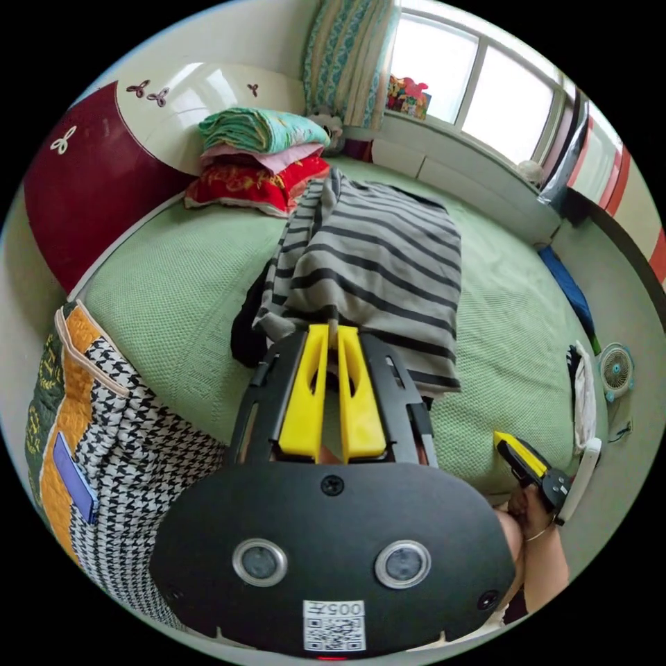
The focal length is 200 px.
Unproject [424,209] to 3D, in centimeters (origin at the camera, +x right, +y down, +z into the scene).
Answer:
(15.6, -22.7, 28.0)

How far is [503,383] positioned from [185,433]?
604mm

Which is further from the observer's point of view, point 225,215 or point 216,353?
point 225,215

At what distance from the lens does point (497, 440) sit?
8.84 inches

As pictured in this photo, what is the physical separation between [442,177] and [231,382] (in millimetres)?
1542

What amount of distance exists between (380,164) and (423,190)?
1.379 ft

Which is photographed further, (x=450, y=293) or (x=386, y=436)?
(x=450, y=293)

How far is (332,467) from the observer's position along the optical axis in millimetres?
51

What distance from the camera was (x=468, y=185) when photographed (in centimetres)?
87.1

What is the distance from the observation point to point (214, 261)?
1.011 ft

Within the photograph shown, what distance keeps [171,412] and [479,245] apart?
985 millimetres

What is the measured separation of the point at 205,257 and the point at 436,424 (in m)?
0.491

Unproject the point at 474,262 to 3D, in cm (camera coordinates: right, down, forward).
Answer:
(40.3, -22.1, 46.3)

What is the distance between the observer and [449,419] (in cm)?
24.4

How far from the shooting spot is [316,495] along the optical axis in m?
0.044

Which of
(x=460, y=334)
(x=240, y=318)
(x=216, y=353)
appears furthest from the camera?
(x=460, y=334)

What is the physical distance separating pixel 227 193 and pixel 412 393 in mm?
630

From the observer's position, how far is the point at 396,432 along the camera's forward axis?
6.6 centimetres

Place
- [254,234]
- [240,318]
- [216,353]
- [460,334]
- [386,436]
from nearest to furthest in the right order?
1. [386,436]
2. [240,318]
3. [216,353]
4. [460,334]
5. [254,234]

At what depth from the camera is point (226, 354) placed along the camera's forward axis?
0.758 ft

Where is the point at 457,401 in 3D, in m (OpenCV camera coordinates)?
(0.184, 0.096, 0.255)

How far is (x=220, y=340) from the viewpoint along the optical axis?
238mm

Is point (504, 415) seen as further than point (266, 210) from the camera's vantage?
No
